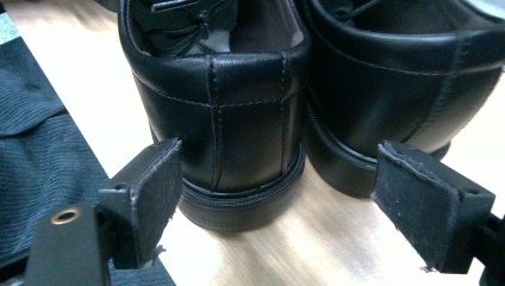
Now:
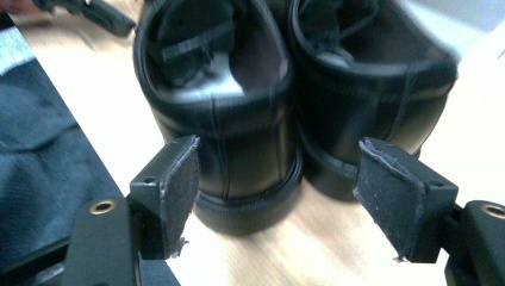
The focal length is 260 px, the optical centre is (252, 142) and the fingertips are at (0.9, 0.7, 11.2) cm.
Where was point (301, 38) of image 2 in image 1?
[319, 5]
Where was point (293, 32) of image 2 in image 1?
[311, 1]
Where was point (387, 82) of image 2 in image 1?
[431, 51]
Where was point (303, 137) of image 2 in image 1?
[314, 122]
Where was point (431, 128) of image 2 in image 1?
[471, 115]
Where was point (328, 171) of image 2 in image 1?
[341, 162]
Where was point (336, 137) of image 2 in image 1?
[355, 124]
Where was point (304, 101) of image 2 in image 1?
[319, 83]
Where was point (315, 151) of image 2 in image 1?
[327, 139]
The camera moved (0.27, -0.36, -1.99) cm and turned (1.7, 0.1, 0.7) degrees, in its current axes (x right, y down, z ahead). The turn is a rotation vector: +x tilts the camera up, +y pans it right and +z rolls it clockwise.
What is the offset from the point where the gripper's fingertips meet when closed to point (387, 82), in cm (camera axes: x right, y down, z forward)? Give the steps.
In image 1: (431, 51)
Lens distortion: small
With the camera's turn undone = (431, 51) rotated by (-1.7, -0.1, -0.7) degrees = (427, 58)
Shift in x = 427 − 387 = 40 px
Pixels from centre = 427 − 252 = 175 px
Depth = (focal length × move right − pixels from centre × move ahead) / shift = (260 × 0.27 − 175 × (-1.99)) / 40 = (70.2 − (-348.25)) / 40 = 418.45 / 40 = 10.5 cm
Right of the camera = (x − centre x) × depth / focal length = (387 − 252) × 10.5 / 260 = 5.5 cm
Down from the camera = (y − centre y) × depth / focal length = (82 − 142) × 10.5 / 260 = -2.4 cm
Offset = (right, down, depth) − fingertips = (5.5, -2.4, 10.5) − (0.9, 0.7, 11.2) = (4.6, -3.1, -0.7) cm
Between the fingers? no
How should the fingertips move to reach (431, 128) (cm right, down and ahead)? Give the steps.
In image 1: (471, 115)
Lens distortion: small
With the camera's turn undone = (471, 115) rotated by (-1.7, -0.1, -0.7) degrees = (469, 120)
Shift in x = 469 − 431 = 38 px
Pixels from centre = 469 − 252 = 217 px
Depth = (focal length × move right − pixels from centre × move ahead) / shift = (260 × 0.27 − 217 × (-1.99)) / 38 = (70.2 − (-431.83)) / 38 = 502.03 / 38 = 13.2 cm
Right of the camera = (x − centre x) × depth / focal length = (431 − 252) × 13.2 / 260 = 9.1 cm
Down from the camera = (y − centre y) × depth / focal length = (128 − 142) × 13.2 / 260 = -0.7 cm
Offset = (right, down, depth) − fingertips = (9.1, -0.7, 13.2) − (0.9, 0.7, 11.2) = (8.2, -1.4, 2.0) cm
Between the fingers? no
